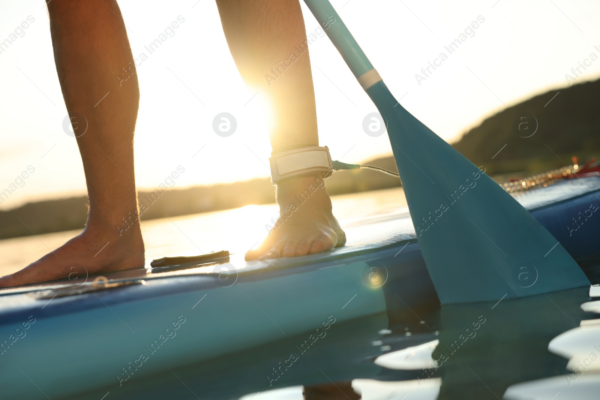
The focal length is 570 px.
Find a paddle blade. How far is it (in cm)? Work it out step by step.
Pixel: (469, 220)
Edge pixels: (366, 90), (536, 294)
Span in the image = sqrt((536 - 366)^2 + (294 - 90)^2) = 266 px
True span ≈ 36.0 cm
Depth = focal length * true span / span in the image = 570 * 36.0 / 266 = 77.1 cm
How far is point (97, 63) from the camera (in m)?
1.011
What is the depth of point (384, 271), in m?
0.784
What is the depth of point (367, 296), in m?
0.762
